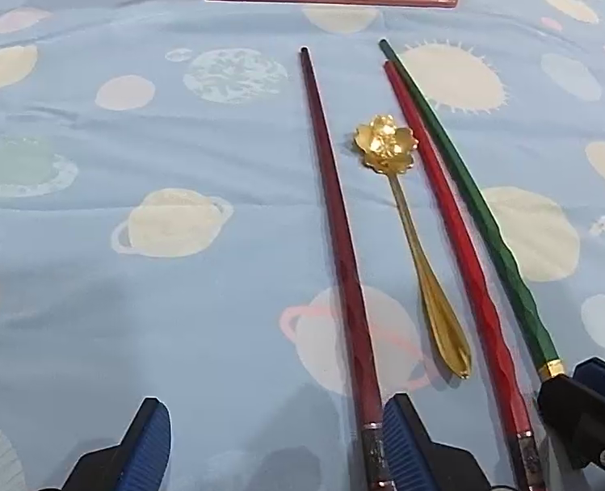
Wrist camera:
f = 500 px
(1) How much distance separates the camera from the bench @ (47, 253)? A rough figure will do.
Solution: 17 cm.
(2) what depth is the dark red chopstick @ (342, 269) at
A rough figure will do.
Solution: 18 cm.
(3) Judging by depth only, is the surface at (65, 367) nearer to the viewer than the surface at (144, 224)? Answer yes or no.
Solution: Yes.
(4) How far does the camera sit from the surface at (386, 11)? A rough figure will do.
Solution: 30 cm.
(5) Checking: how far is the surface at (145, 359) from my camera right now? A rough figure will do.
Solution: 15 cm.
(6) Judging from the image, how far is the dark red chopstick @ (342, 269) from the surface at (111, 157)? A rough figure will do.
Solution: 11 cm.
(7) Is the separation between the surface at (347, 402) and the camera under 30 cm? Answer yes or no.
Solution: Yes.
(8) Say how far the surface at (386, 11) is from the bench @ (47, 253). A rough figure will do.
Solution: 25 cm.
